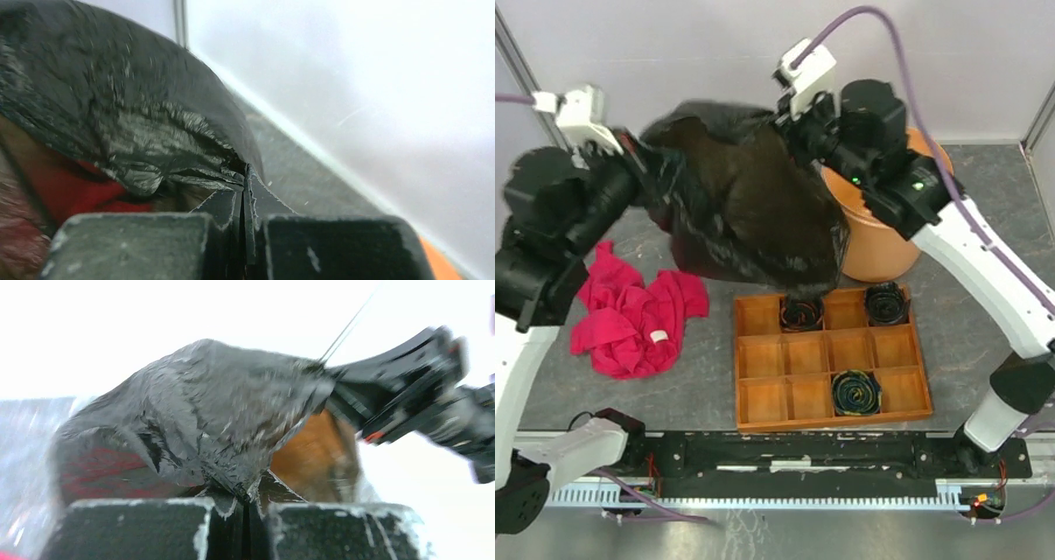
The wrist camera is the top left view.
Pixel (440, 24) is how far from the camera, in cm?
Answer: 37.1 centimeters.
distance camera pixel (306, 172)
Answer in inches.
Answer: Approximately 25.6 inches.
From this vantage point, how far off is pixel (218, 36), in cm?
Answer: The depth is 71.1 centimeters.
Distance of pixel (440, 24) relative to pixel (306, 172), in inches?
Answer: Estimated: 15.8 inches.
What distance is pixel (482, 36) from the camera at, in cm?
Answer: Depth: 35.0 centimeters.
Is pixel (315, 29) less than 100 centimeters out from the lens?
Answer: Yes.
